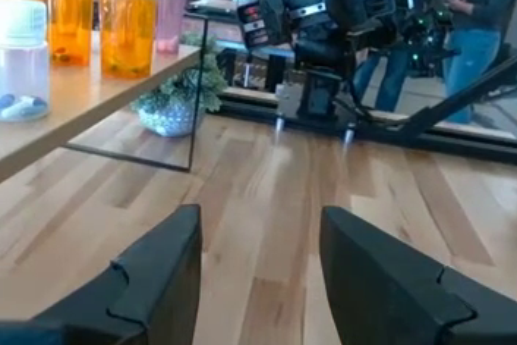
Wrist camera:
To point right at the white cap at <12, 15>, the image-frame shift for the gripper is up.
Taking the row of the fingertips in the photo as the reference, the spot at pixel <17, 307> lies below it.
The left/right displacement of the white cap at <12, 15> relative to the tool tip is 117 mm left.
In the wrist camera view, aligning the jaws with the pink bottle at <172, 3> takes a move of 64 mm left and 28 mm up.
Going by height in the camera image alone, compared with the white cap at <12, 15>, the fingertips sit lower.
